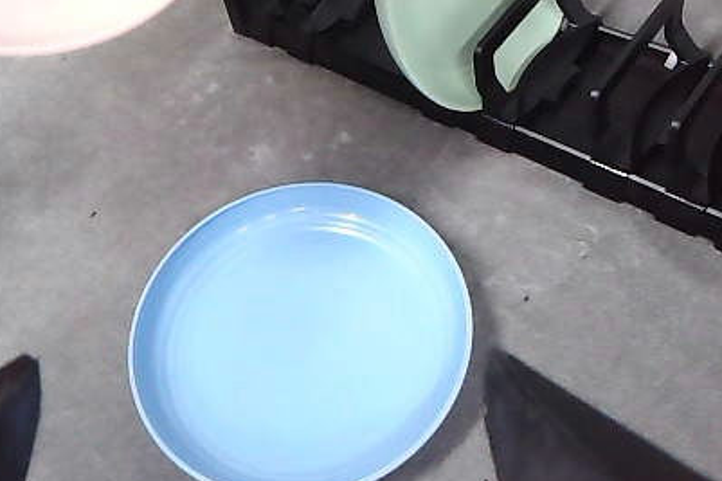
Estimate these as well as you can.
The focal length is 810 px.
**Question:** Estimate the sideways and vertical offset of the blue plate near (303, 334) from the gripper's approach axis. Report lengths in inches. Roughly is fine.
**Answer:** 1 in right, 7 in down

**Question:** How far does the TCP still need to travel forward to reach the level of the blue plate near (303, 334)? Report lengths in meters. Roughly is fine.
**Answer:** 0.31 m

